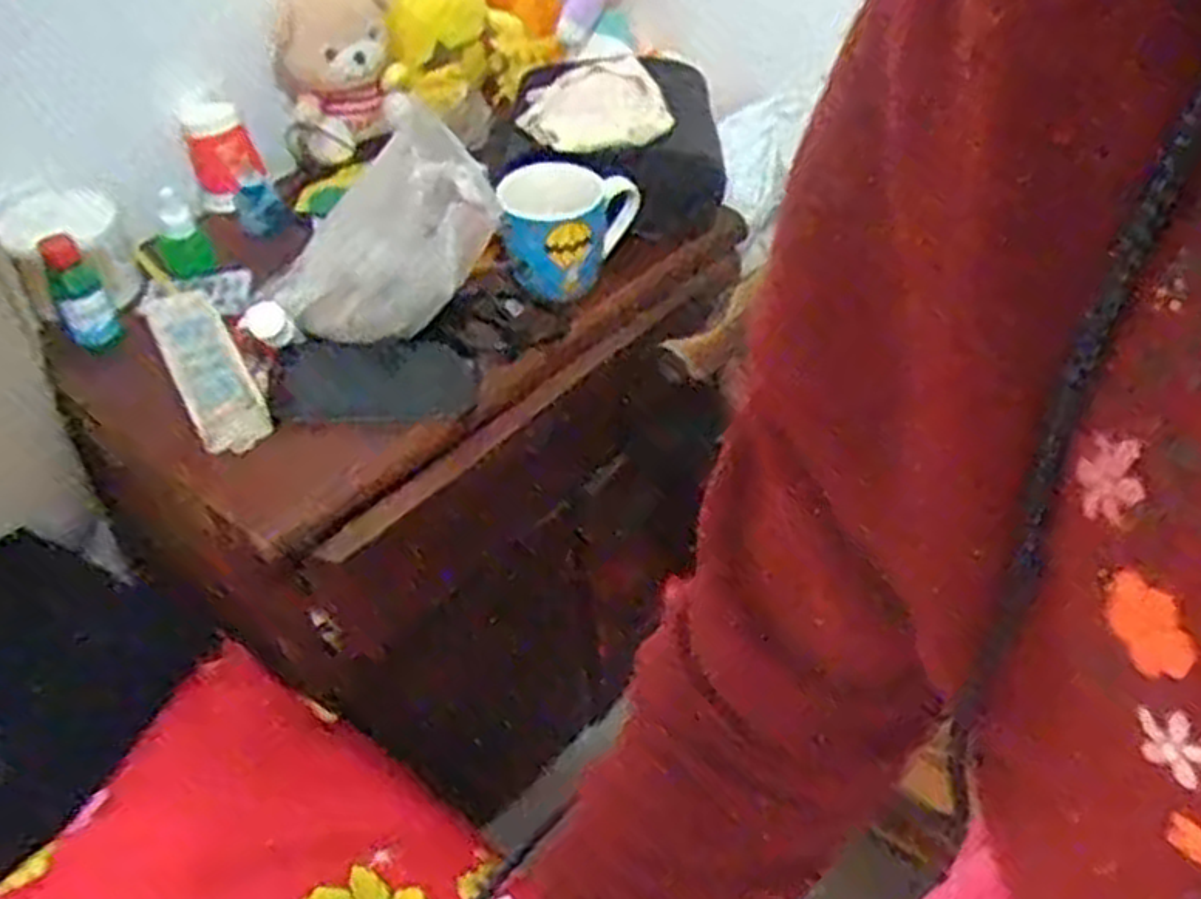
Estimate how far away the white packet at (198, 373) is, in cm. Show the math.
Opposite edges: (173, 292), (249, 451)
Physical size ≈ 14.5 cm
Size in pixels = √((249 - 173)² + (451 - 292)²) = 176 px
Focal length ≈ 1110 px
Distance from the camera = focal length · physical size / size in pixels = 1110 · 14.5 / 176 = 91.4 cm
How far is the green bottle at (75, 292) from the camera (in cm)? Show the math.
Opposite edges: (49, 235), (103, 350)
Physical size ≈ 10.5 cm
Size in pixels = √((103 - 49)² + (350 - 235)²) = 127 px
Distance from the camera = focal length · physical size / size in pixels = 1110 · 10.5 / 127 = 91.8 cm
